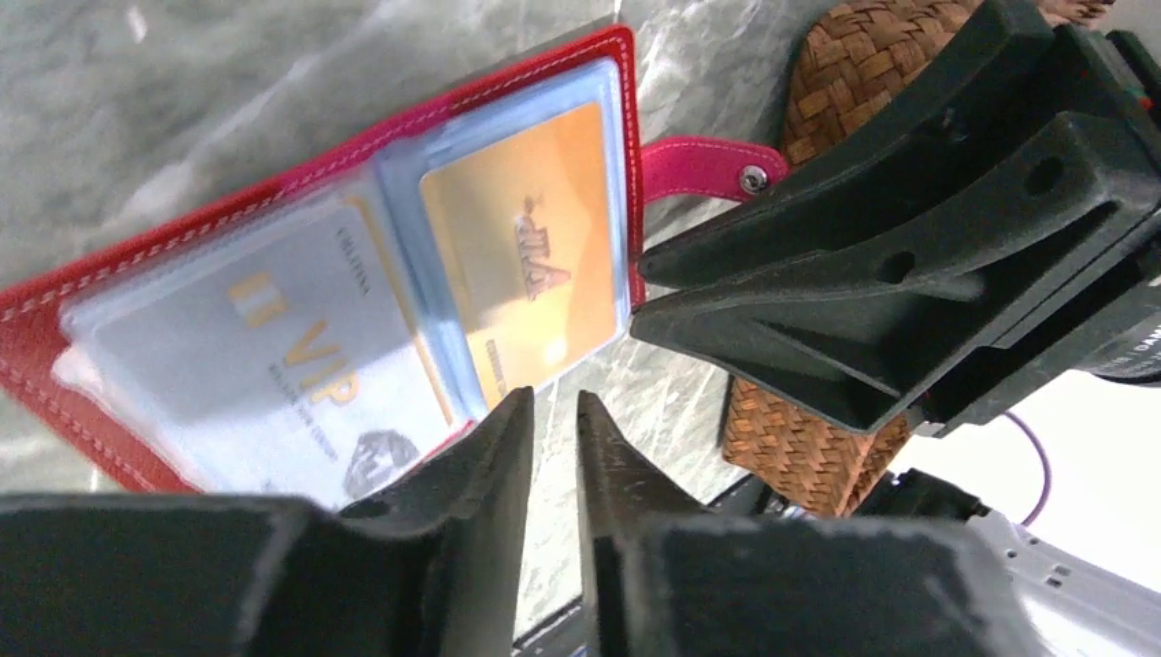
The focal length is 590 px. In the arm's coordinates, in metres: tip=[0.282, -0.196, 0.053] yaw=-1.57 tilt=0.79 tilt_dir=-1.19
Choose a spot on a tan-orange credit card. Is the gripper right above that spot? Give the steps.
Tan-orange credit card: pixel (518, 199)
Spot straight below the gripper: (476, 341)
Offset right in the image ≈ 0.016 m
Offset up in the image ≈ 0.040 m
Image right, in the arm's axes = (cos(yaw), sin(yaw)) = (cos(-1.57), sin(-1.57)) = (0.001, -1.000)
Image up, in the arm's axes = (-sin(yaw), cos(yaw)) = (1.000, 0.001)
Move = offset right × image right + offset up × image up = 0.016 × (0.001, -1.000) + 0.040 × (1.000, 0.001) = (0.040, -0.016) m
Goal = tip + move = (0.282, -0.196) + (0.040, -0.016) = (0.322, -0.212) m
Distance to move = √(0.040² + (-0.016)²) = 0.043 m
Lined up (within 0.02 m)? 0.043 ≥ 0.02, so no
